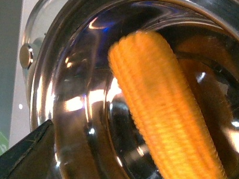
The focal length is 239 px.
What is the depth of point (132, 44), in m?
0.184
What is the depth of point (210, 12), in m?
0.118
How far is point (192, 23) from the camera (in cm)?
19.7
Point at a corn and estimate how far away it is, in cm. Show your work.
Position in the image: (151, 126)
Opposite edges: (145, 141), (202, 116)
Apparent size = sqrt((202 - 145)^2 + (141 - 116)^2) = 62 px
Physical size ≈ 4.9 cm
Depth = focal length * physical size / apparent size = 239 * 4.9 / 62 = 18.9 cm
